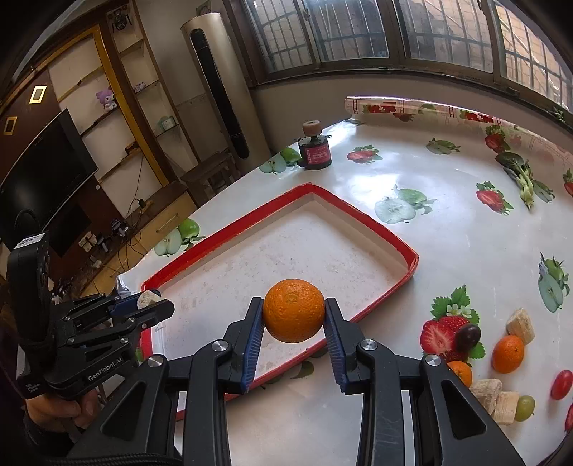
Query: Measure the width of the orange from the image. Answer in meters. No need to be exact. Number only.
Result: 0.03
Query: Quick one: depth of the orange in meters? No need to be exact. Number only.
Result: 0.10
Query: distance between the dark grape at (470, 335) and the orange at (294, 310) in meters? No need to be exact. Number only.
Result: 0.16
